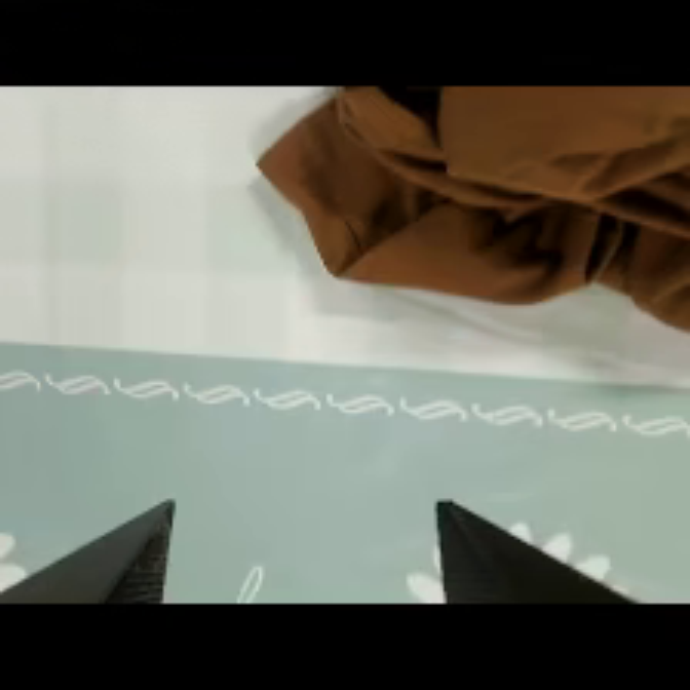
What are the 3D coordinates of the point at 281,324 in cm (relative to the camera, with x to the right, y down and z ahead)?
(-0.8, -2.9, 34.3)

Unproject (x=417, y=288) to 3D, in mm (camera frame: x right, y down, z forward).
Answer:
(54, -44, 321)

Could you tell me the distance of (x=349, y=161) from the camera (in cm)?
31.6

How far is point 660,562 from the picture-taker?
0.350 m

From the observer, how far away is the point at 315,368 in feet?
1.137

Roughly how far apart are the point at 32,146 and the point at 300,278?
0.459ft

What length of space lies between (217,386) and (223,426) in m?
0.021

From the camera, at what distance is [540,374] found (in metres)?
0.339

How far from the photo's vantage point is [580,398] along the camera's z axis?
34.0 cm

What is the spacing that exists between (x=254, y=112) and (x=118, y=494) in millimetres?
201

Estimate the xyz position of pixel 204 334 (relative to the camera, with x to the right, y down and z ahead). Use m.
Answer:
(-0.046, -0.025, 0.347)

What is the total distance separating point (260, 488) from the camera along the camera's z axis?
36.1 cm

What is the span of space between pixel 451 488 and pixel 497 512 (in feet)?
0.086

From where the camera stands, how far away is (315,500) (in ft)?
1.180

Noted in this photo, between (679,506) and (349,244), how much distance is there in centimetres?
20.5

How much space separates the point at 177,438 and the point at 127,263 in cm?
9.1

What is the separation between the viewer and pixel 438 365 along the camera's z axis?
0.342 meters

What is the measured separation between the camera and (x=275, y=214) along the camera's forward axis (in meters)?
0.332
